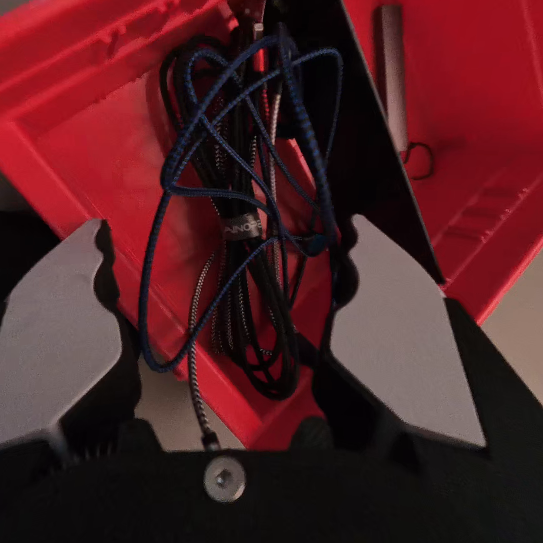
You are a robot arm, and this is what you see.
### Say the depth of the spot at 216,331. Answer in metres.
About 0.224 metres.

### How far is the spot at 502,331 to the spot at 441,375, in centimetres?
About 49.6 centimetres.

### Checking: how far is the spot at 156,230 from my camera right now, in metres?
About 0.142 metres.

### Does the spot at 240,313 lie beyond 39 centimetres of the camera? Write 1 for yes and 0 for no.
0

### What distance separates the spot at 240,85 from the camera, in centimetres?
About 16.4 centimetres.

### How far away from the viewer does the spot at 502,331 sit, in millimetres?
About 499 millimetres.

